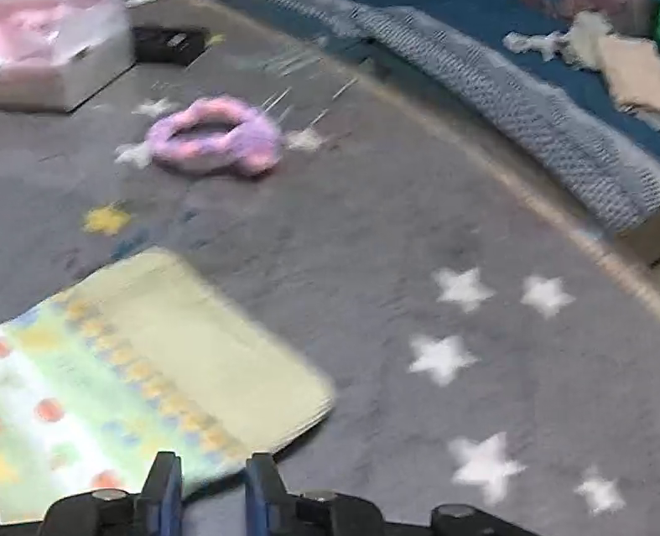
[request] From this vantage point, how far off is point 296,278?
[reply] 250mm
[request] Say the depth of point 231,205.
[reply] 285mm
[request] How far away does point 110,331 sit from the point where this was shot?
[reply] 210mm
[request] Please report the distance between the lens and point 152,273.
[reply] 230mm
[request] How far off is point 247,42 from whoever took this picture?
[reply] 448mm
